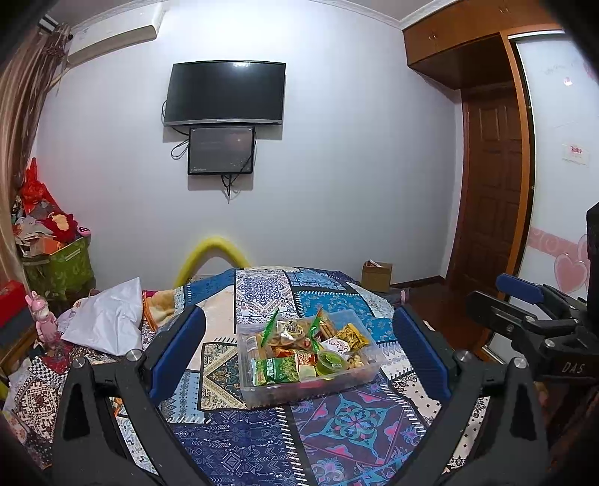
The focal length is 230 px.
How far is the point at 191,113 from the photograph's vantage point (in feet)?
3.58

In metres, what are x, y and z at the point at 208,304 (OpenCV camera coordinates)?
(-0.258, 0.178, 0.592)

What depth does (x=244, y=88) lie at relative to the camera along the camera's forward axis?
1.13 metres

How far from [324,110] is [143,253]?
1.55 metres

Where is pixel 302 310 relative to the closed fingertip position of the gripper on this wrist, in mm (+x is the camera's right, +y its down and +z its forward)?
(5, 154, 476)

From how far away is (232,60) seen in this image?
1.05 meters

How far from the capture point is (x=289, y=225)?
60.04 inches

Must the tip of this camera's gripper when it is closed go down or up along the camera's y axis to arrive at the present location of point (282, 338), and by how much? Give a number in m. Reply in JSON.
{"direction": "down", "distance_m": 0.141}

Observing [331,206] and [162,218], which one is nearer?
[162,218]

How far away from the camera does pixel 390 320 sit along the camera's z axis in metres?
0.58

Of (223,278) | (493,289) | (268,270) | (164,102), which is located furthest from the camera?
(493,289)

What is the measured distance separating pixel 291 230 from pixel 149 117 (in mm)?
1236

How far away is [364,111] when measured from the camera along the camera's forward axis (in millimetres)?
1427

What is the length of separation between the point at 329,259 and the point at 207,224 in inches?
35.16

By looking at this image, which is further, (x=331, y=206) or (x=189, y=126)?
(x=331, y=206)

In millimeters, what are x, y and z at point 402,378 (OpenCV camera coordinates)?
(206, 276, 371)

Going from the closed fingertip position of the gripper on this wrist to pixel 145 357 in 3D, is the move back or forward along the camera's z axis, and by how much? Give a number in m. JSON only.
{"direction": "back", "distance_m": 0.066}

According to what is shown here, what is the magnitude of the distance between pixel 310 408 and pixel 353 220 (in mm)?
1434

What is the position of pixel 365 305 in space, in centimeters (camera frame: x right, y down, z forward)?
(20.3, 20.0, 68.1)

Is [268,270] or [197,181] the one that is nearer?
[268,270]

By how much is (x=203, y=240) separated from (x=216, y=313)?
0.95m

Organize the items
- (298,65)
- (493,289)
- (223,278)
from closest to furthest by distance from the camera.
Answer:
(223,278)
(298,65)
(493,289)

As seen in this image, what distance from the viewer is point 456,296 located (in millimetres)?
1801

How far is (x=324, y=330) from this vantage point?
17.19 inches

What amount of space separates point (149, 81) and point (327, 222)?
160.9cm

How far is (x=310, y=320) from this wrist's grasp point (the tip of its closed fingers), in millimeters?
323

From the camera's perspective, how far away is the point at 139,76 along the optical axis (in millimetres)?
946
